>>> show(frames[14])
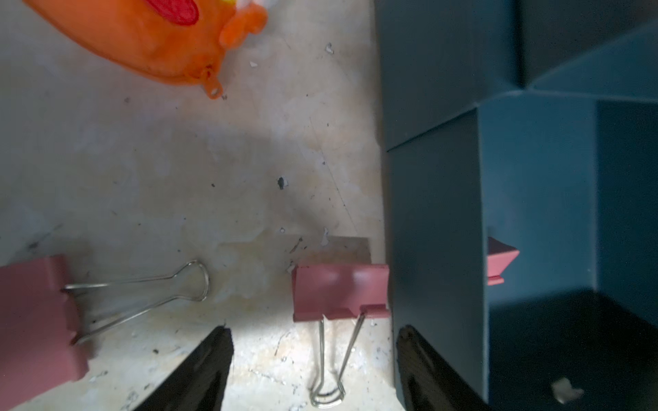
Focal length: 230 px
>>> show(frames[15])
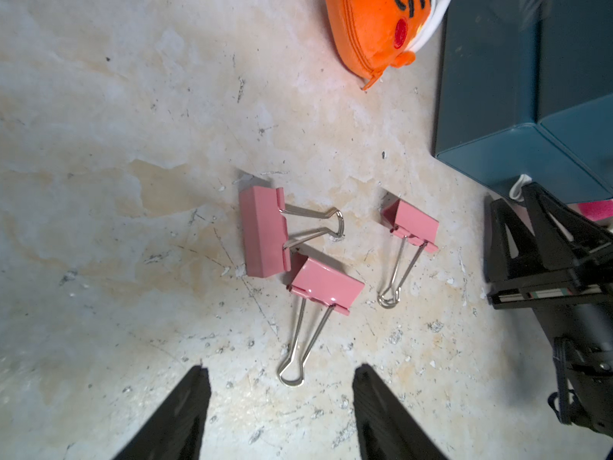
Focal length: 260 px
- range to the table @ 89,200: 0.121 m
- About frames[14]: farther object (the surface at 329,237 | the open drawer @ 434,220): The surface at 329,237
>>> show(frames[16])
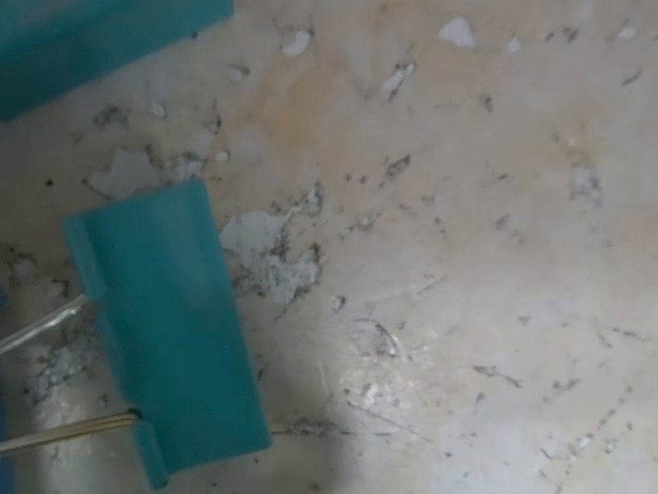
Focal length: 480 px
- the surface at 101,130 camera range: 0.094 m
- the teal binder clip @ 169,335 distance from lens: 0.090 m
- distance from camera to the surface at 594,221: 0.122 m
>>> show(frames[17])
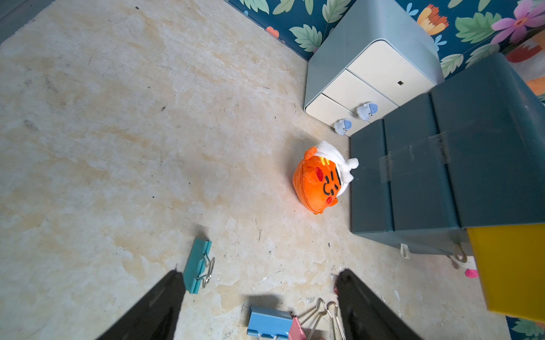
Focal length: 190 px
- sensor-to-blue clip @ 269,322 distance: 0.224 m
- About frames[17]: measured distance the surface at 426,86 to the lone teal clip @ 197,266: 0.401 m
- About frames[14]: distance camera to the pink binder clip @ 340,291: 0.117 m
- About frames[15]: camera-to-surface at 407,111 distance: 0.251 m
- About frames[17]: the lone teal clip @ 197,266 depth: 0.212 m
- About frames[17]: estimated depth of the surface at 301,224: 0.308 m
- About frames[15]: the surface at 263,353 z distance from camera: 0.163 m
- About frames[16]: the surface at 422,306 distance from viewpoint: 0.114 m
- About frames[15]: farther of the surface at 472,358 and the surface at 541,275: The surface at 472,358
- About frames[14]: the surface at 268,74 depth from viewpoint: 0.129 m
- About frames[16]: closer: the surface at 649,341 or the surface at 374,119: The surface at 374,119
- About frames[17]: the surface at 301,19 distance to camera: 0.402 m
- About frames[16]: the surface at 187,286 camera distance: 0.091 m
